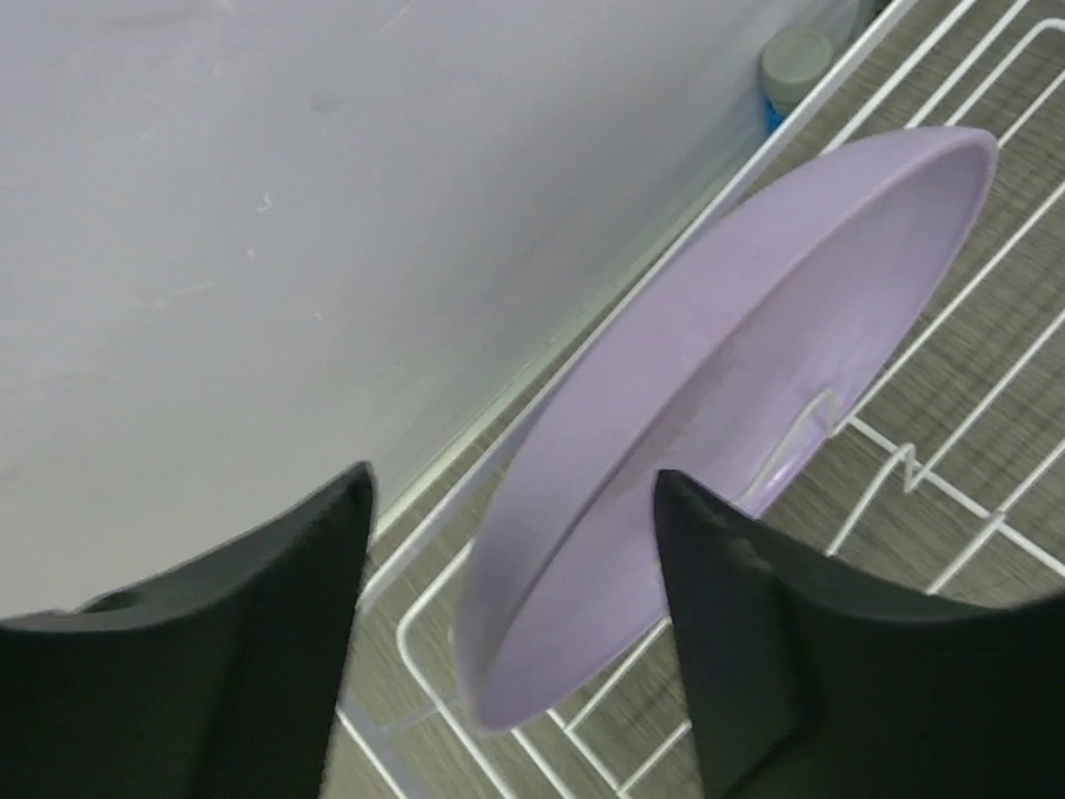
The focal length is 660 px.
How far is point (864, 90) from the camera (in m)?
0.306
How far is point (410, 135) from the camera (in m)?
0.210
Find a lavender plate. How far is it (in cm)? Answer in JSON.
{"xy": [786, 307], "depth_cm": 18.3}
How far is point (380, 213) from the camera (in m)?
0.224
